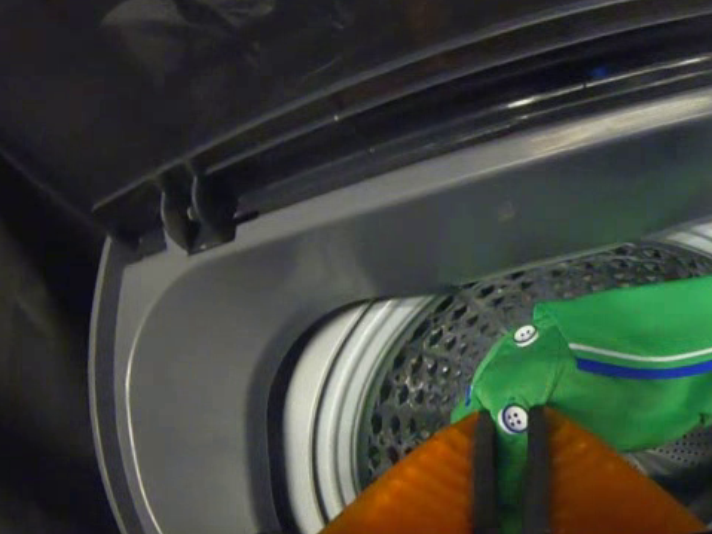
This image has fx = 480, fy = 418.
(1) Compared with the spot at [136, 374], is the spot at [384, 194] farther from the camera?
A: No
B: Yes
Solution: A
(2) Along the viewing direction, how far away is the spot at [403, 307]?
A: 41 centimetres
B: 22 centimetres
Solution: B
(3) Camera-to-spot at [641, 159] range?
A: 8 centimetres
B: 12 centimetres
Solution: B
